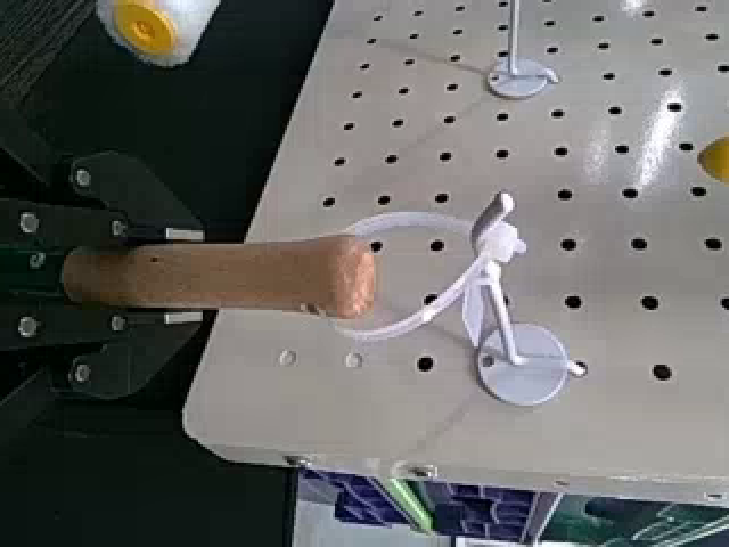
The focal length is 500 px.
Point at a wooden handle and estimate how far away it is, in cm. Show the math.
Location: (310, 276)
Edge pixels: (62, 276), (374, 276)
Size in pixels = 374 - 62 = 312 px
True size ≈ 7.4 cm
Distance from the camera = focal length · true size / size in pixels = 500 · 7.4 / 312 = 11.9 cm
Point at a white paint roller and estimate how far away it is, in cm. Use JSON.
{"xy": [158, 28], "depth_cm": 22.3}
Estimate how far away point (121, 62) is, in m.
0.416
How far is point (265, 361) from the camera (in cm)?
20.7
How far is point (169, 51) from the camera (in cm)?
23.5
